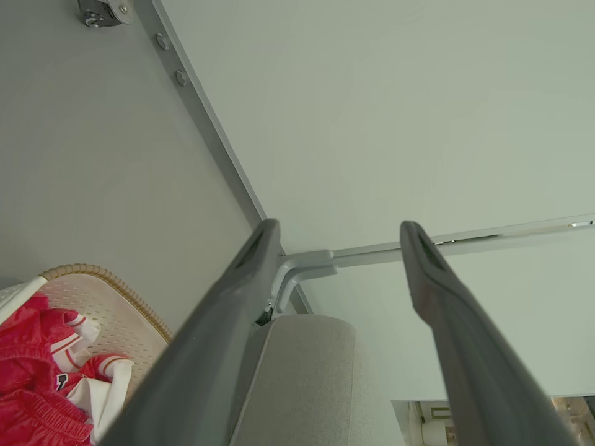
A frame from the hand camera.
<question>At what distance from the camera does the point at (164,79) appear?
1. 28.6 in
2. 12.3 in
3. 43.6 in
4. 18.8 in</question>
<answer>1</answer>
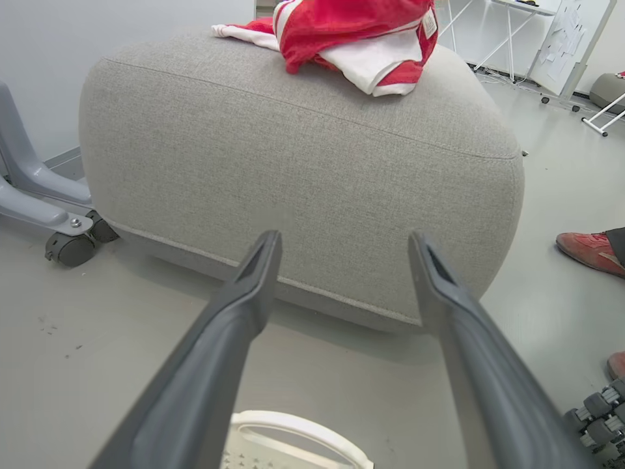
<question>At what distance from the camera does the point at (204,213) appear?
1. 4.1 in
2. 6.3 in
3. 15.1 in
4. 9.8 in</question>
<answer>3</answer>
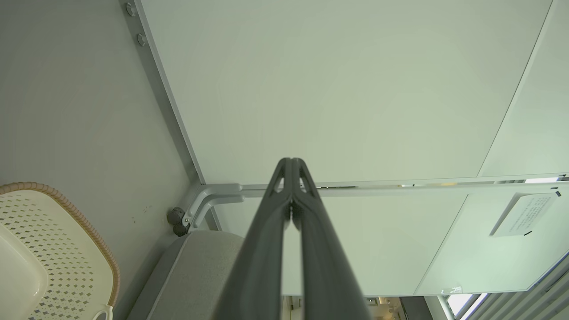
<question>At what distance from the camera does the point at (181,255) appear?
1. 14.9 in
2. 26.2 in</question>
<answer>2</answer>
